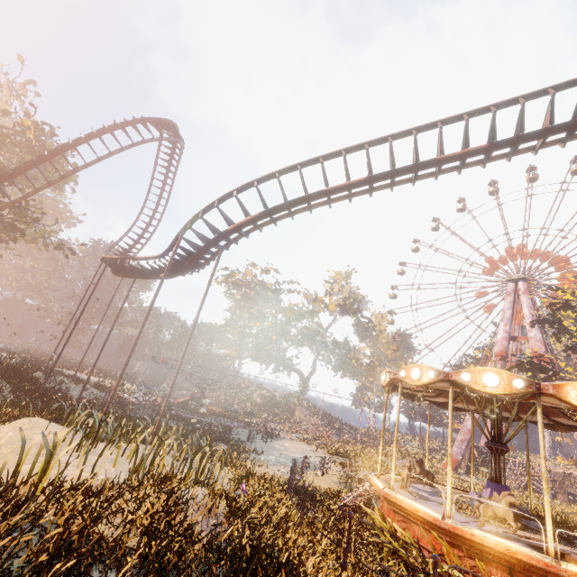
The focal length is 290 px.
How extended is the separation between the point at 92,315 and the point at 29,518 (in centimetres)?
7727

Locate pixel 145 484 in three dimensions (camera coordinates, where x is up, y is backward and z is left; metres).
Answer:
(-4.19, -6.16, 3.05)

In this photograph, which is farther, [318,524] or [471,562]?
[318,524]

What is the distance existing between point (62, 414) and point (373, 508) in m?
14.9

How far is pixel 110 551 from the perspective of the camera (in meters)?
3.87

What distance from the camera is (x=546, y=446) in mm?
69625

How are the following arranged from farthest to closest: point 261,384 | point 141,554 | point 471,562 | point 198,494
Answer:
point 261,384 > point 471,562 > point 198,494 > point 141,554

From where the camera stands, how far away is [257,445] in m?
20.3

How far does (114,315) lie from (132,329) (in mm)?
11369

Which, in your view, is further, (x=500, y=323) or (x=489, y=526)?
(x=500, y=323)

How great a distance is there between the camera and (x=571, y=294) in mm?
24969

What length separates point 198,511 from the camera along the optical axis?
18.7ft

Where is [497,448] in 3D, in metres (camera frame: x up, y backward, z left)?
(-5.38, -9.70, -7.02)

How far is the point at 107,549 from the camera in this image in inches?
161

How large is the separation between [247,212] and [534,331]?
139 ft

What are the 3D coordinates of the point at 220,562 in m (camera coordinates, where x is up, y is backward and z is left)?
(-3.99, -4.21, 0.99)

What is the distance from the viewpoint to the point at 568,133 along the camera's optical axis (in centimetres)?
1075

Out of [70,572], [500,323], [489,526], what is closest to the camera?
[70,572]

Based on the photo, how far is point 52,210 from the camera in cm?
6675

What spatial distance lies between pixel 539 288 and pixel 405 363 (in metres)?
28.9

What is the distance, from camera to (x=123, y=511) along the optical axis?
16.4 feet

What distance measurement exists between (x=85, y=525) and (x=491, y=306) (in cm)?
5451

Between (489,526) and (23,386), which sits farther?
(23,386)
